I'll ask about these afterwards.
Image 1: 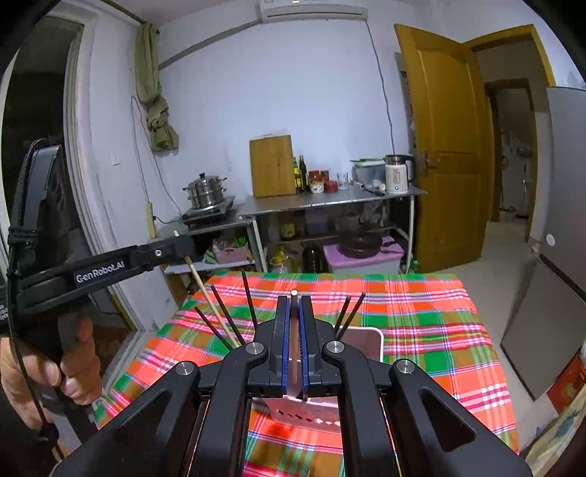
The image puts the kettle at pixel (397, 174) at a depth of 121 centimeters.
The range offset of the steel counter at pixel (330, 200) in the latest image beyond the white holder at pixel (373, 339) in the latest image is 107 centimeters.
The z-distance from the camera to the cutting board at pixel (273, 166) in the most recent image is 157 centimeters.
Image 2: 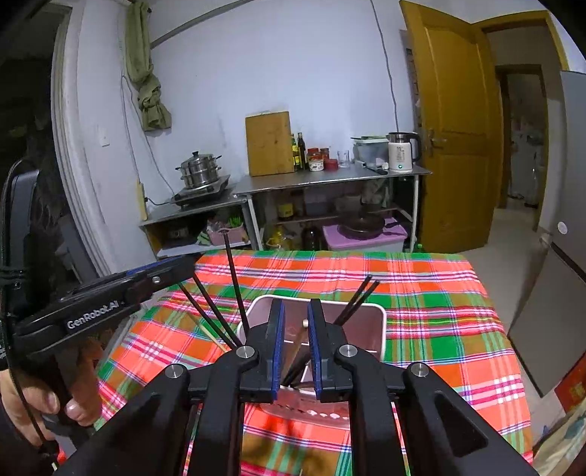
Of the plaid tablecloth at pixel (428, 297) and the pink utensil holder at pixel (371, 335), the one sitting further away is the plaid tablecloth.
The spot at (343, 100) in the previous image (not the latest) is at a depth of 141 centimeters.
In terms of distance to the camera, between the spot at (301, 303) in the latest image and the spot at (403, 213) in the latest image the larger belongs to the spot at (403, 213) in the latest image.
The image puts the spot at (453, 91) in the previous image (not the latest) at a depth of 102 centimeters.
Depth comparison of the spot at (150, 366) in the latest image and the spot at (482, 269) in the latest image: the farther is the spot at (482, 269) in the latest image.
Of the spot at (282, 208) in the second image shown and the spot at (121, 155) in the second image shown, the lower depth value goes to the spot at (121, 155) in the second image shown.
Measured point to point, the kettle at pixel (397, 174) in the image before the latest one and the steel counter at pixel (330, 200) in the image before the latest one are 46 centimeters apart.
